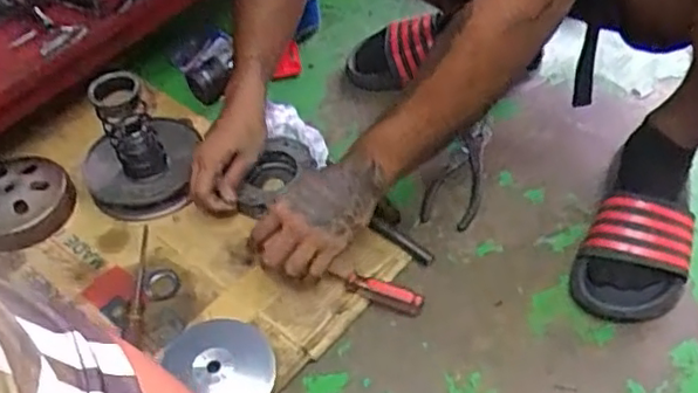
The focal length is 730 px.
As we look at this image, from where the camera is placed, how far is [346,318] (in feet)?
2.625

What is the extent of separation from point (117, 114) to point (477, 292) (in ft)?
1.565

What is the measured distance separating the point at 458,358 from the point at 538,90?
0.430 metres

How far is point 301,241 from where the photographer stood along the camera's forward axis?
0.764 metres

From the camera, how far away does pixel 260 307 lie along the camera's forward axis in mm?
809

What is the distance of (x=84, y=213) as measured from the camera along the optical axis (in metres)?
0.905

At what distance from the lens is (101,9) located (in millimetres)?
960

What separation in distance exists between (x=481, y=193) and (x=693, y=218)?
9.60 inches

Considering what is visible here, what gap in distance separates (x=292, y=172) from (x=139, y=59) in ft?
1.064

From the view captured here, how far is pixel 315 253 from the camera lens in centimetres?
75.7

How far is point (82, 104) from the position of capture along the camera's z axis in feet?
3.167

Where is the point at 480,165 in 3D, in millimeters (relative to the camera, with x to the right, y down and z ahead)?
(170, -40, 944)

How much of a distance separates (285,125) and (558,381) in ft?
1.597

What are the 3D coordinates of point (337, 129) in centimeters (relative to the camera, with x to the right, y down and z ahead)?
(-1.6, -9.6, 103.9)

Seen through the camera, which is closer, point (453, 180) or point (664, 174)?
point (664, 174)

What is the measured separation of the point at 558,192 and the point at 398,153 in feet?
0.985

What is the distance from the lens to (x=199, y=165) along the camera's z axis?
35.37 inches

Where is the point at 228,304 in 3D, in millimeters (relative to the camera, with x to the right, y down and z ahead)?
(-133, 120, 811)

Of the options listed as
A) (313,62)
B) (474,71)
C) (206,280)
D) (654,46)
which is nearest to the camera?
(474,71)

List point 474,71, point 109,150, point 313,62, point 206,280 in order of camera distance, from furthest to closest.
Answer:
point 313,62 > point 109,150 > point 206,280 > point 474,71

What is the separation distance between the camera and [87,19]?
964 mm

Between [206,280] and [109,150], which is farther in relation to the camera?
[109,150]

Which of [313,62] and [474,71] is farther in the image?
[313,62]
